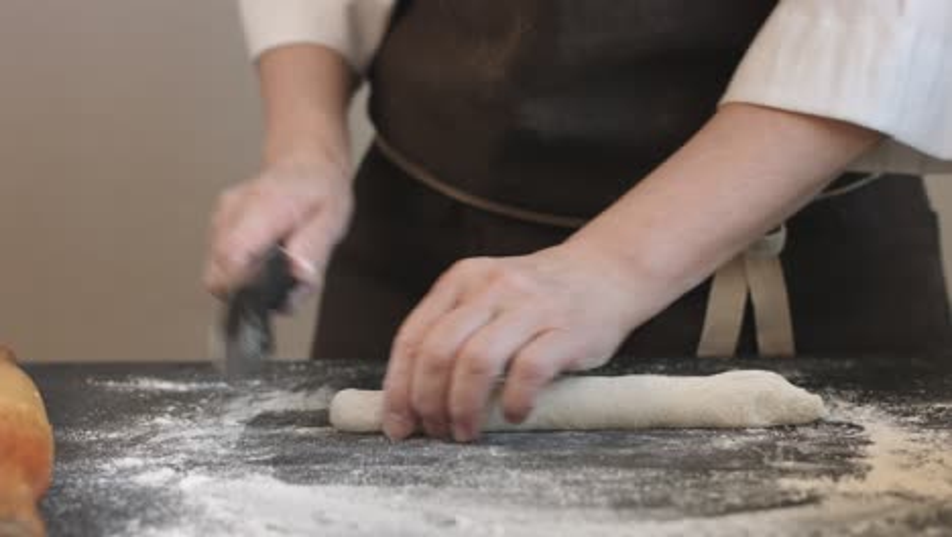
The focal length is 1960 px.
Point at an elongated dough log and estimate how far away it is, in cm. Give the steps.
Pixel: (627, 403)
Edge pixels: (330, 411), (818, 399)
Apparent size = √((818 − 330)² + (411 − 399)²) = 488 px
Physical size ≈ 31.0 cm
Distance = focal length × physical size / apparent size = 1960 × 31.0 / 488 = 124.5 cm
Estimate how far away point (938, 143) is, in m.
1.305
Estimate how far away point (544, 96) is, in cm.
141.5
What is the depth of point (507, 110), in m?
1.425
